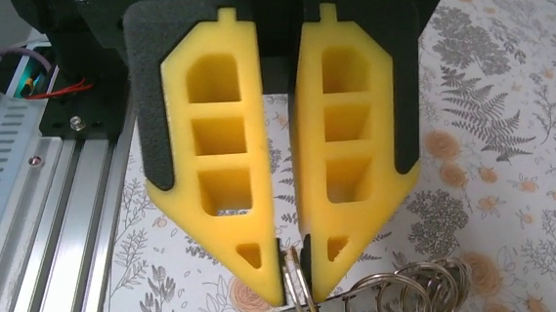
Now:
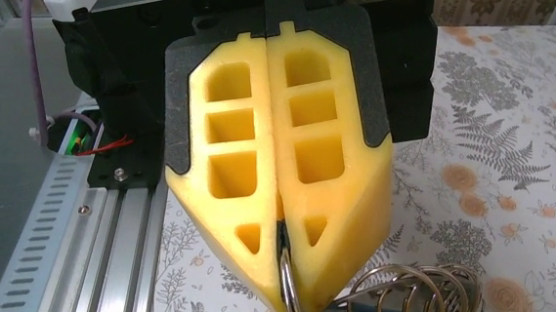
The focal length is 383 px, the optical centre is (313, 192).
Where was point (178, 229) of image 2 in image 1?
[140, 187]
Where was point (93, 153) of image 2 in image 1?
[46, 97]
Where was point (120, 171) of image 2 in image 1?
[77, 119]
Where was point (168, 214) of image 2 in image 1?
[130, 170]
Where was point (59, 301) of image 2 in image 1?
[6, 260]
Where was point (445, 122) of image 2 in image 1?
[432, 84]
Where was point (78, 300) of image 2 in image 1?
[28, 260]
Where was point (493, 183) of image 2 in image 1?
[476, 153]
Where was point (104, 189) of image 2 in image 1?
[58, 139]
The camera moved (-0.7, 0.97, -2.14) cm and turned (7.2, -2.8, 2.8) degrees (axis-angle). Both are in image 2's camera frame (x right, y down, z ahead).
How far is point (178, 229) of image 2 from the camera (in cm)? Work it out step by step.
In image 1: (140, 187)
Lens distortion: small
Corrected for the turn = (140, 187) rotated by (-7.2, 2.8, -2.8) degrees = (162, 243)
Disparity in x = 162 - 178 = -16 px
Pixels from centre = 162 - 313 = -151 px
Depth = (focal length · move right - pixels from centre · move ahead) / disparity = (383 · (-0.7) - (-151) · (-2.14)) / (-16) = (-268.1 - 323.14) / (-16) = -591.24 / (-16) = 37.0 cm
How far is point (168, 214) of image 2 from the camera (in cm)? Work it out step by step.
In image 1: (130, 170)
Lens distortion: small
Corrected for the turn = (130, 170) rotated by (-7.2, 2.8, -2.8) degrees = (152, 226)
Disparity in x = 152 - 168 = -16 px
Pixels from centre = 152 - 313 = -161 px
Depth = (focal length · move right - pixels from centre · move ahead) / disparity = (383 · (-0.7) - (-161) · (-2.14)) / (-16) = (-268.1 - 344.54) / (-16) = -612.64 / (-16) = 38.3 cm
